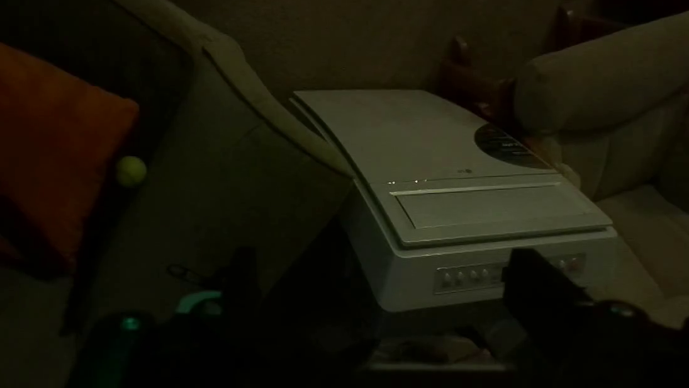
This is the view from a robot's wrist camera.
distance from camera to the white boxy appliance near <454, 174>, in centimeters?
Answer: It's about 91.8 centimeters away.
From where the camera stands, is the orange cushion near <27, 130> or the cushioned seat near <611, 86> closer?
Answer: The nearer one is the orange cushion.
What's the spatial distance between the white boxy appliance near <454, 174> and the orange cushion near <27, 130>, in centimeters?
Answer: Estimated: 77.2 centimeters.
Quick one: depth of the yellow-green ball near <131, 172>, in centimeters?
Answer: Its depth is about 89.9 centimeters.
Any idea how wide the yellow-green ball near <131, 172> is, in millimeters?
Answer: Roughly 57 millimeters.
